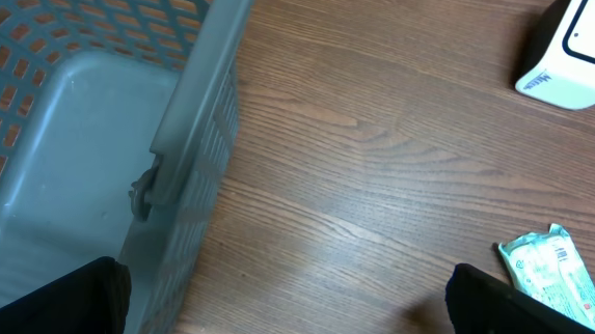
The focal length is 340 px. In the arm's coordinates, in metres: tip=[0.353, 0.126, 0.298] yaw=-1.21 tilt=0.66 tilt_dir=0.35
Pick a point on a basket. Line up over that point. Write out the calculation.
Basket: pixel (56, 128)
Going straight down, the gripper lands at: (280, 240)
Offset right in the picture: about -0.263 m
Offset up in the picture: about 0.126 m
Picture right, in the arm's axes = (cos(yaw), sin(yaw)) = (cos(-1.21), sin(-1.21)) = (0.353, -0.936)
Picture up, in the arm's axes = (-sin(yaw), cos(yaw)) = (0.936, 0.353)
Move = offset right * picture right + offset up * picture up = -0.263 * (0.353, -0.936) + 0.126 * (0.936, 0.353) = (0.025, 0.291) m
New position = tip + move = (0.353, 0.126) + (0.025, 0.291) = (0.378, 0.417) m
Length of the move = sqrt(0.025^2 + 0.291^2) = 0.292 m
Lined up already (within 0.02 m)? 0.292 >= 0.02, so no
